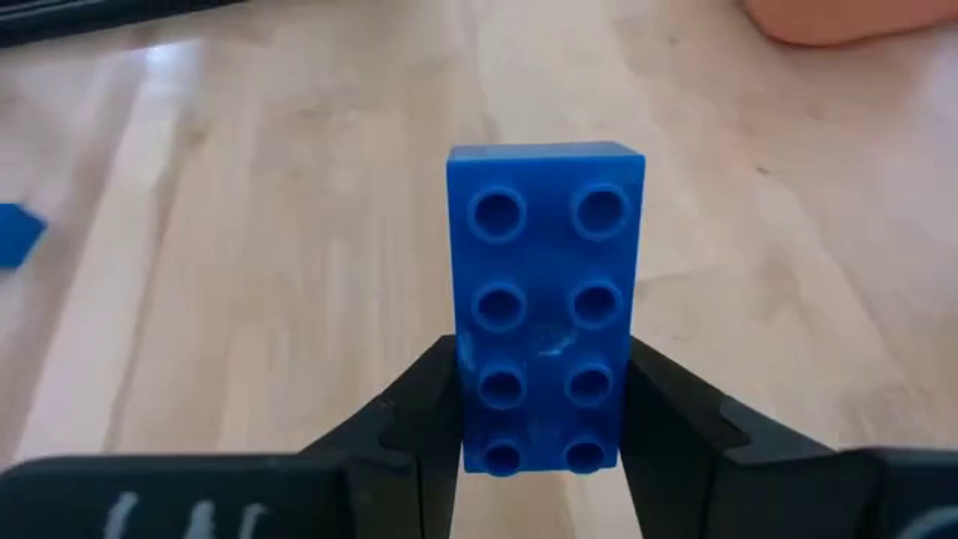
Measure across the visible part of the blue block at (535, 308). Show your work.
True span ~ 3.0 cm
Edge pixels: (456, 311), (631, 306)
Span in pixels = sqrt((631 - 456)**2 + (311 - 306)**2) = 175 px
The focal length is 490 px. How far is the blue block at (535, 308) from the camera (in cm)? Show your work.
Distance from the camera = focal length * true span / span in pixels = 490 * 3.0 / 175 = 8.4 cm
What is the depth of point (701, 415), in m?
0.068
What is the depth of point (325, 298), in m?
0.230
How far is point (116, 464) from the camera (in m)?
0.035
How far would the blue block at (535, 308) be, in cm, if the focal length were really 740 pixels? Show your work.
Distance from the camera = focal length * true span / span in pixels = 740 * 3.0 / 175 = 12.7 cm
